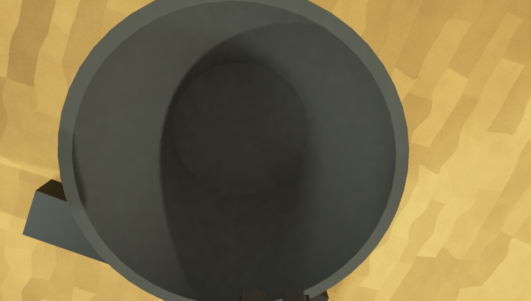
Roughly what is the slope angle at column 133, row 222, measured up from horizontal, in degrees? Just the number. 73
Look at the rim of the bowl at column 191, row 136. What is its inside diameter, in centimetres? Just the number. 11.9
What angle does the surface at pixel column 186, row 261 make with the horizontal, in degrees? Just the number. 74
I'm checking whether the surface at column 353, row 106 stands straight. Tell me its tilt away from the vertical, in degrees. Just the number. 19
